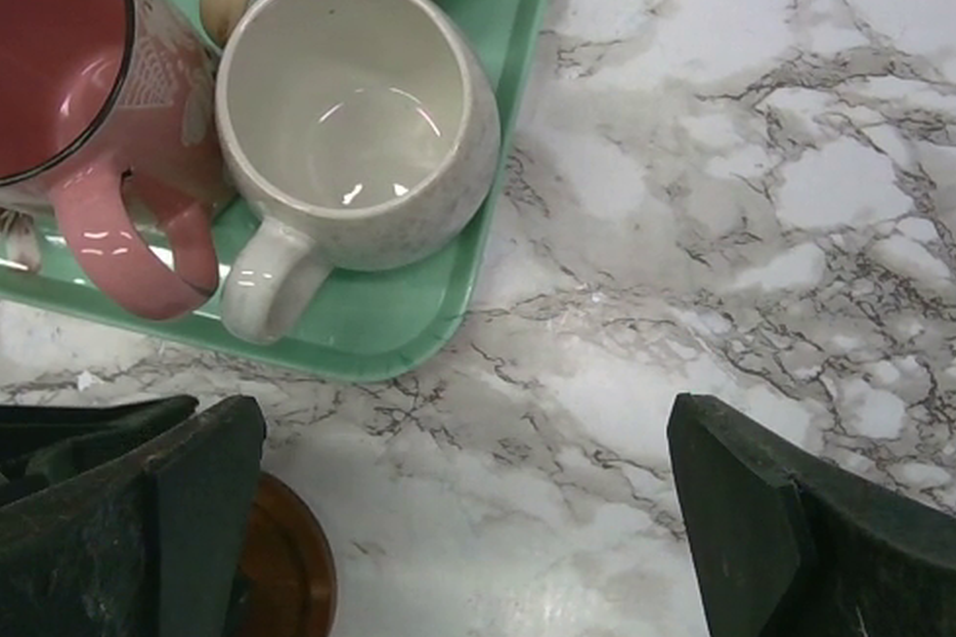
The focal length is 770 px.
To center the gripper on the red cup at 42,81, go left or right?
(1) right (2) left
2
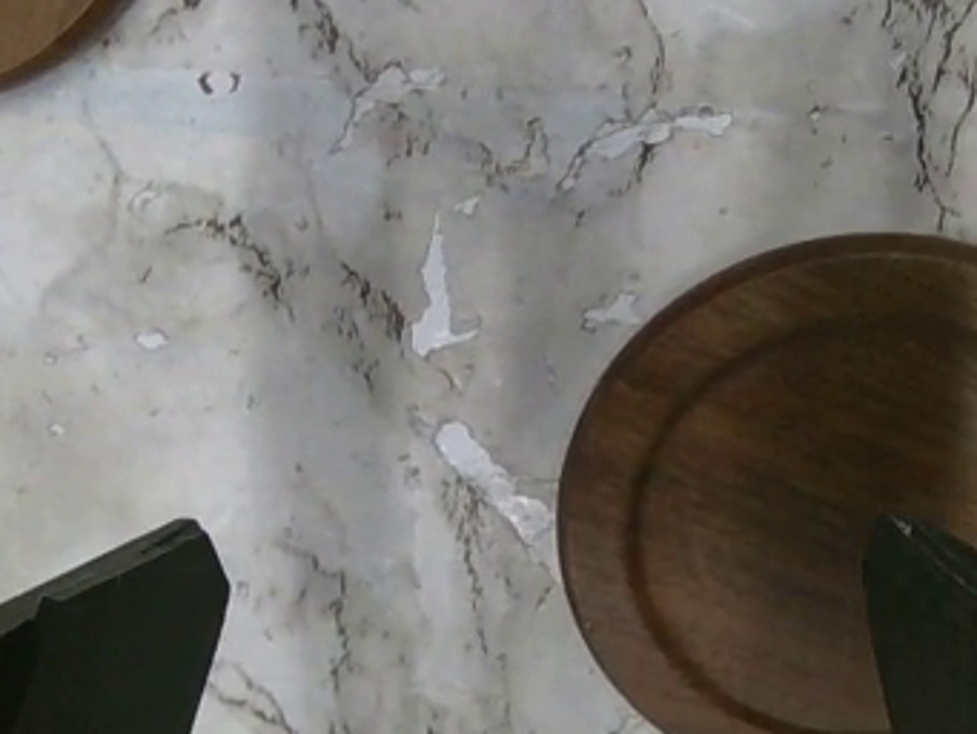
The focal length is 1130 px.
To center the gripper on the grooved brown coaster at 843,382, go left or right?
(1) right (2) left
1
